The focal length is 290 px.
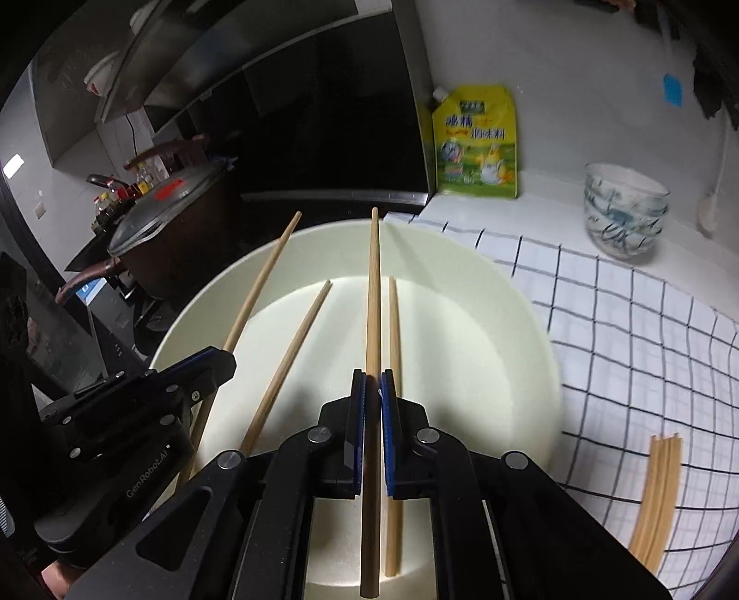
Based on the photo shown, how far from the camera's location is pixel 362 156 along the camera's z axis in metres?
0.394

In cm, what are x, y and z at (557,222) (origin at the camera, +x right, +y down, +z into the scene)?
(25.5, -12.8, 31.4)

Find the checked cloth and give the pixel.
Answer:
(647, 333)

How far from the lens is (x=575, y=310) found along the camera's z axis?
222mm

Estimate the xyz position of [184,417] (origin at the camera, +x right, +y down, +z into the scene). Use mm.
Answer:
(-82, 45, 99)

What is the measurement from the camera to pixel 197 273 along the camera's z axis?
0.275 m

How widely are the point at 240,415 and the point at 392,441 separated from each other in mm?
180

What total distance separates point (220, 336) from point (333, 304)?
0.390 feet

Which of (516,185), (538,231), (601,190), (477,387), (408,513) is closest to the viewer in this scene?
(408,513)

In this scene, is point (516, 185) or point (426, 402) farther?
point (516, 185)

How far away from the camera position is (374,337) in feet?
0.461

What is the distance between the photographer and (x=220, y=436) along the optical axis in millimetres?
196

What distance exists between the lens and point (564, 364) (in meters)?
0.195

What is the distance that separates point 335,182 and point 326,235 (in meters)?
0.267

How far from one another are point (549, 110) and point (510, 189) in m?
0.143

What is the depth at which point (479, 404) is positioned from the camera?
0.175 m

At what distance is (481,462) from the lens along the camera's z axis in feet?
0.226

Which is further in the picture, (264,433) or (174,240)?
(174,240)
